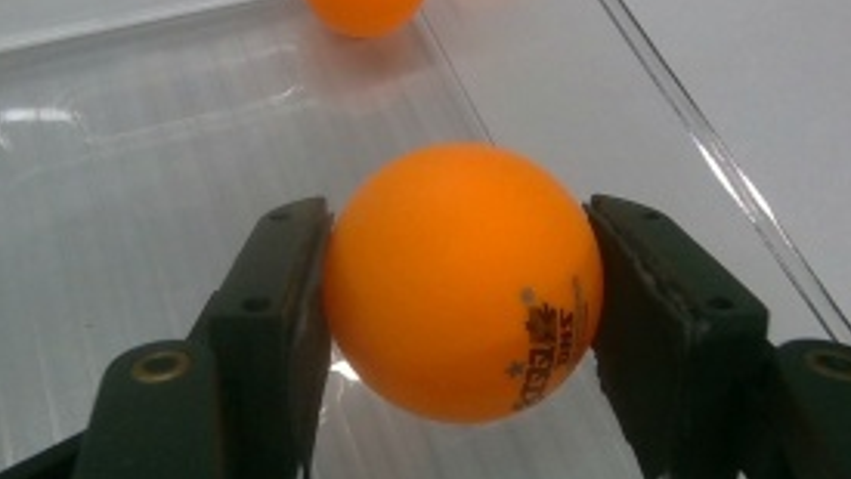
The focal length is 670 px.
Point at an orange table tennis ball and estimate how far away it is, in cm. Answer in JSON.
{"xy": [462, 264], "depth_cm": 6.9}
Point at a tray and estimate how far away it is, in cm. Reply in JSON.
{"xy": [72, 91], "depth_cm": 19.9}
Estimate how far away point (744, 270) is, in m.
0.200
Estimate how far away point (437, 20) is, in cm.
23.0
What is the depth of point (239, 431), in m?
0.074
